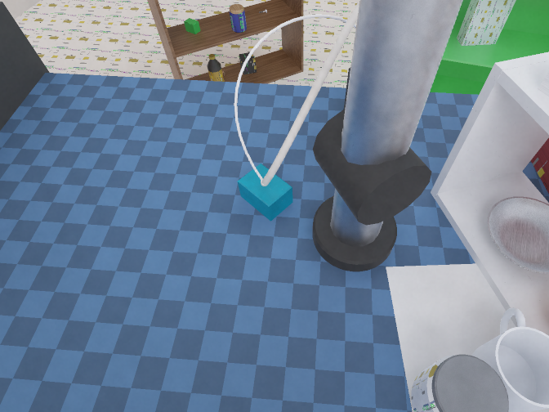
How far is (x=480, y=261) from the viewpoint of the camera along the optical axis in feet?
1.839

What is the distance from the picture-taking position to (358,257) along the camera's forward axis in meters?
0.559

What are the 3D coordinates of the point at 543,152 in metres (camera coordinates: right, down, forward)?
(0.520, -0.104, 0.650)

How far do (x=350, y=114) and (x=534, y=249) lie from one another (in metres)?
0.428

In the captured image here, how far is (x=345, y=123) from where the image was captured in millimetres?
400

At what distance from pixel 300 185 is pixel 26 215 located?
1.642ft

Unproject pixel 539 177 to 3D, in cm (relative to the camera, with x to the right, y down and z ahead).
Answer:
(52.3, -5.6, 66.4)

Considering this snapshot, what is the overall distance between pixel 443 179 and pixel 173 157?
1.717 ft

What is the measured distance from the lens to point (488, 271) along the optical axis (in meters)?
0.549

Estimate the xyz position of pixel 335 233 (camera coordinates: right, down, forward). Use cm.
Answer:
(10.0, 4.4, 57.6)

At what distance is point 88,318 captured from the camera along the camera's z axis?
57.3 cm

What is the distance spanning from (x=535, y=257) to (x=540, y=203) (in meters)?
0.098

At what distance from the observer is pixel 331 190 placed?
0.680 metres

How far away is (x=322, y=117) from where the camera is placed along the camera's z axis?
2.606ft

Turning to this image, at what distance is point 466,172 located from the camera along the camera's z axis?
1.982 ft

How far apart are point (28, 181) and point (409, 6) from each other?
75.3 centimetres

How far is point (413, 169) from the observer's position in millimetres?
401
